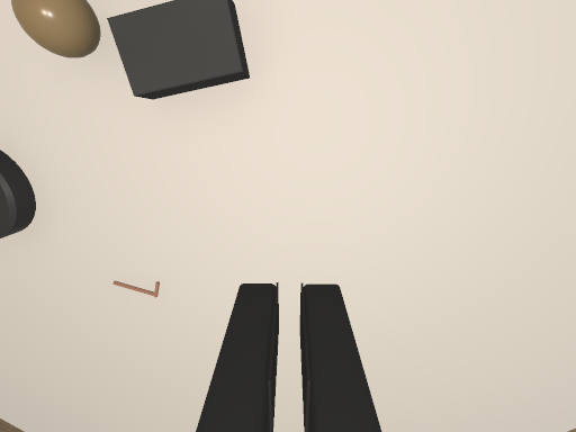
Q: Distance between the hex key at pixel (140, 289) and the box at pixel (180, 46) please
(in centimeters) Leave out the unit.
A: 22.3
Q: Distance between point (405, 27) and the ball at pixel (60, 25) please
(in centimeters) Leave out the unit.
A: 22.0
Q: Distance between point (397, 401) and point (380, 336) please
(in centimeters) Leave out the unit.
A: 9.8
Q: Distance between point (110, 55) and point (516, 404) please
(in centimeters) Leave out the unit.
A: 52.1
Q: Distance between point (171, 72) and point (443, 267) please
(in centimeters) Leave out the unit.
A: 27.1
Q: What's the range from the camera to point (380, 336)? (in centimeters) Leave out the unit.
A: 26.2
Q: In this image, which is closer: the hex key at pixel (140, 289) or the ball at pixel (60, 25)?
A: ball
